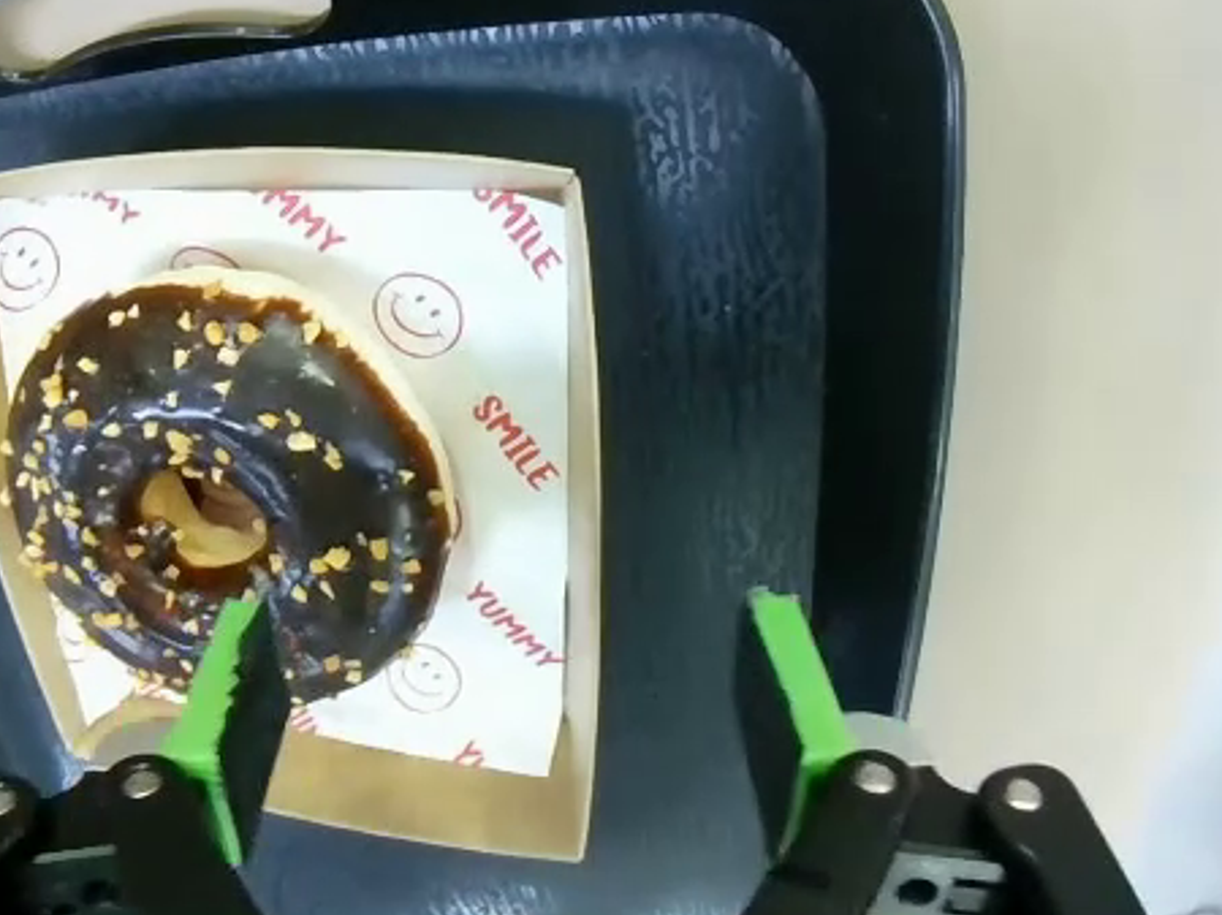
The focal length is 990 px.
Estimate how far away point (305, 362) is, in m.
0.164
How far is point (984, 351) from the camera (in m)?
0.167
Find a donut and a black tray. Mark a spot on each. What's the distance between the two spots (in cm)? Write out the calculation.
Donut: at (210, 443), depth ≈ 16.8 cm
Black tray: at (772, 422), depth ≈ 18.2 cm
Gap across the image ≈ 10.2 cm
Depth gap = 18.2 − 16.8 = 1.4 cm
Straight-line distance = √(gap across the image² + depth gap²) = √(10.2² + 1.4²) = 10.3 cm
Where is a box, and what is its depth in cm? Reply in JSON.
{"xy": [332, 783], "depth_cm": 22.2}
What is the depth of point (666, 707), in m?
0.214
